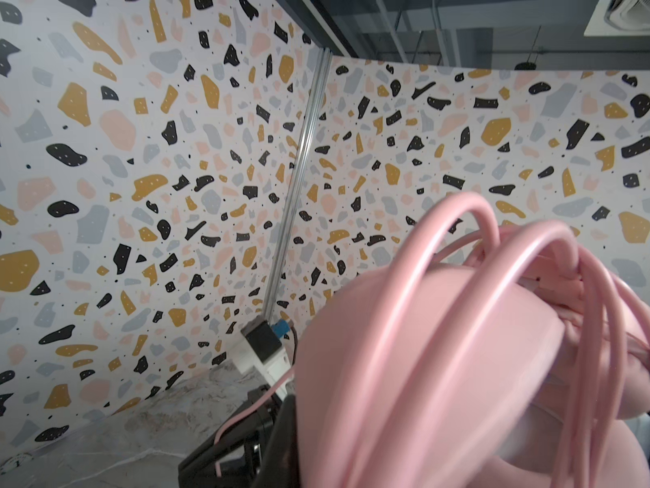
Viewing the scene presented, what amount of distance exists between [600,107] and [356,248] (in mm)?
595

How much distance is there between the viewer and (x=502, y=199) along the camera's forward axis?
0.680 metres

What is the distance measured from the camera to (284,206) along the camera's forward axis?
90.7cm

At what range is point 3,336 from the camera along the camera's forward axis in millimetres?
403

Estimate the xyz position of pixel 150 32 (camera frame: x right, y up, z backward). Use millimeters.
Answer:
(-304, 343, -476)

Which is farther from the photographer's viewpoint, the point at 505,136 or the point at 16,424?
the point at 505,136

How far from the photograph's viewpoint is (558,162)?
633 mm

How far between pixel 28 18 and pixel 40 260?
0.318 meters

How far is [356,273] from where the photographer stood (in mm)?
837

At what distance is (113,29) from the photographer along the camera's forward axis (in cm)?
43.3

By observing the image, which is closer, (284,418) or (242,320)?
(284,418)

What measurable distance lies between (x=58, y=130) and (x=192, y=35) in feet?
0.961

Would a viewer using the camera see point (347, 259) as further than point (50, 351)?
Yes

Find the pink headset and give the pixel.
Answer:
(413,359)

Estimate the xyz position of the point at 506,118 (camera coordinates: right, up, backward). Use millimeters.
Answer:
(428, 275, -683)

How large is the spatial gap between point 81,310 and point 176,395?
31.4 centimetres

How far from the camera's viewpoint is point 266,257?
898 mm

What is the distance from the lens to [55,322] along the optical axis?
456 mm
